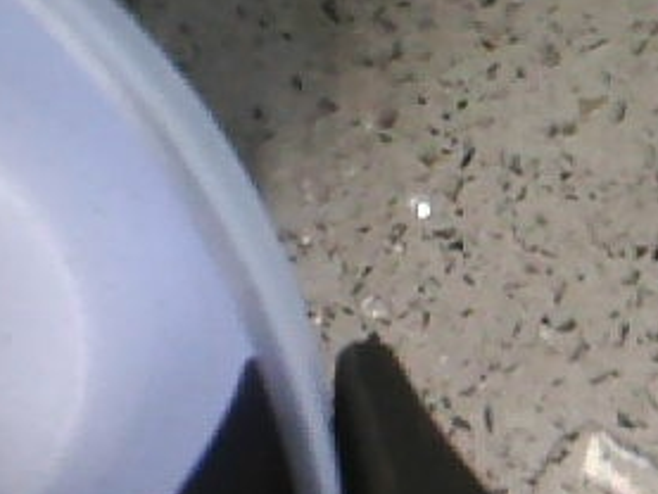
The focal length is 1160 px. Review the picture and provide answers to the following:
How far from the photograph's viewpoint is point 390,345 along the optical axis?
17.3 centimetres

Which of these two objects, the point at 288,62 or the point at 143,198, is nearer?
the point at 143,198

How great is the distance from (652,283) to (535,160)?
24 millimetres

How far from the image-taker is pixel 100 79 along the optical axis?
97 millimetres

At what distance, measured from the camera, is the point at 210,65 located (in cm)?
16.6

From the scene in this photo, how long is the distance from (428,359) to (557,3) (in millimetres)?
55

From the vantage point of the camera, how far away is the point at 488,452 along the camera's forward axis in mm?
175

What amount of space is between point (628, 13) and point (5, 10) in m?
0.087

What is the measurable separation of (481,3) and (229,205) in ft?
0.255

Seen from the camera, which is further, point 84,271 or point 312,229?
point 312,229

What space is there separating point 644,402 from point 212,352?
71mm

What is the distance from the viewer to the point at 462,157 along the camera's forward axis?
16.7 cm

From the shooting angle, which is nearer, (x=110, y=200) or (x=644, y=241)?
(x=110, y=200)

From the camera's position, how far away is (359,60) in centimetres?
16.5

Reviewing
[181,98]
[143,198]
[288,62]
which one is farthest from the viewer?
[288,62]

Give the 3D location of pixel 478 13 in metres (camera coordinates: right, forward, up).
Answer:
(0.021, 0.163, 0.033)

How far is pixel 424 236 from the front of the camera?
169mm

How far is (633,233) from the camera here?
0.552 feet

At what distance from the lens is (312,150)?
16.8 cm

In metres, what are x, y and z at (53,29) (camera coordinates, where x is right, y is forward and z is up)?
(-0.023, 0.097, 0.018)

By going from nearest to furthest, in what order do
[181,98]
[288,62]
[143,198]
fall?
[181,98] < [143,198] < [288,62]

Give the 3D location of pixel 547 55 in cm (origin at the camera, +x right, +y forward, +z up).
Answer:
(3.1, 16.4, 2.7)
